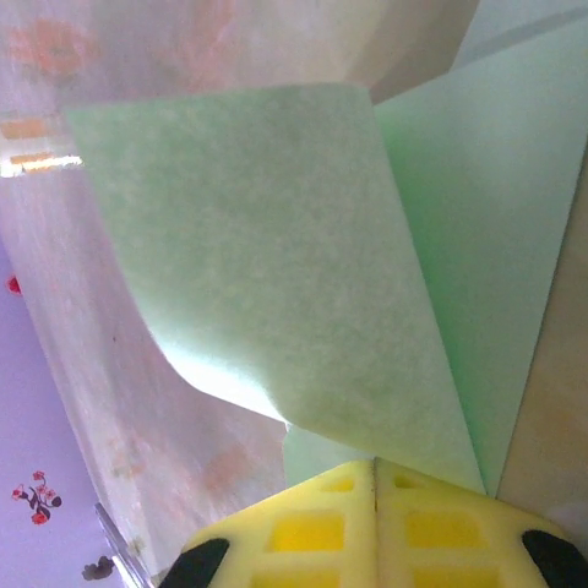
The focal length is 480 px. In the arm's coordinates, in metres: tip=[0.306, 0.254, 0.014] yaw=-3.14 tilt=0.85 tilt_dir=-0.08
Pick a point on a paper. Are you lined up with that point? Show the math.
Paper: pixel (249, 202)
Where the gripper would land if lowered vertically: (385, 474)
Gap right in the image ≈ 0.000 m
Gap up in the image ≈ 0.057 m
Image right, in the arm's axes = (cos(yaw), sin(yaw)) = (cos(-3.14), sin(-3.14)) = (-1.000, -0.002)
Image up, in the arm's axes = (-sin(yaw), cos(yaw)) = (0.002, -1.000)
Move = gap right × image right + gap up × image up = 0.000 × (-1.000, -0.002) + 0.057 × (0.002, -1.000) = (0.000, -0.057) m
Target = tip + move = (0.306, 0.254) + (0.000, -0.057) = (0.306, 0.197) m
Distance to move = √(0.000² + (-0.057)²) = 0.057 m
Lined up (within 0.02 m)? 0.057 ≥ 0.02, so no
